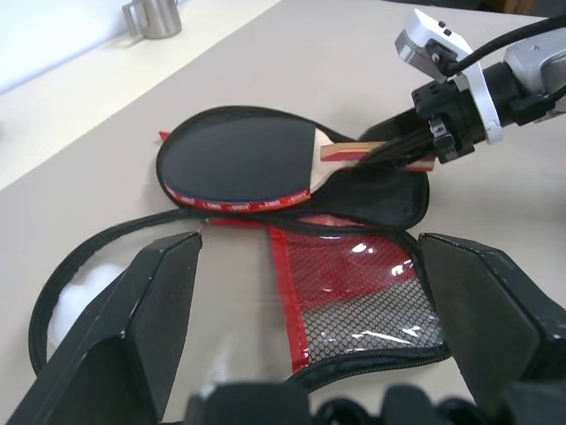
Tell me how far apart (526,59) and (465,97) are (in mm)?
45

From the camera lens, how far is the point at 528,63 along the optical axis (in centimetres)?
23.6

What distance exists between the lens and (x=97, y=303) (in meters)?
0.064

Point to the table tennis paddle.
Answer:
[243, 164]

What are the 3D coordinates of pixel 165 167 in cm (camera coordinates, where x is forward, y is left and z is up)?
(34.7, 11.8, 4.8)

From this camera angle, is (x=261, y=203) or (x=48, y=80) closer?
(x=261, y=203)

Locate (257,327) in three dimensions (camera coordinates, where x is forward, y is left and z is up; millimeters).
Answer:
(253, 19, -81)

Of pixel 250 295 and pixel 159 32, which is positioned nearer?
pixel 250 295

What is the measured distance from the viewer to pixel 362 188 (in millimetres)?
315

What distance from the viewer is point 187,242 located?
0.305 ft

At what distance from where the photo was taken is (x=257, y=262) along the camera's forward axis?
29.2cm

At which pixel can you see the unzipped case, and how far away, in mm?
[372,199], 306 mm

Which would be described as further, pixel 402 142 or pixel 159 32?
pixel 159 32

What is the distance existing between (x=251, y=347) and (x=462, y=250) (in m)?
0.193

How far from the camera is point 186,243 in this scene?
91 mm

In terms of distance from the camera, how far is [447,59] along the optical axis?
0.250 m

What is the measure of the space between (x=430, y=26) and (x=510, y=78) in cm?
6.8

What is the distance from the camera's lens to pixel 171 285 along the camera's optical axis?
77 millimetres

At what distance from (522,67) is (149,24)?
675 mm
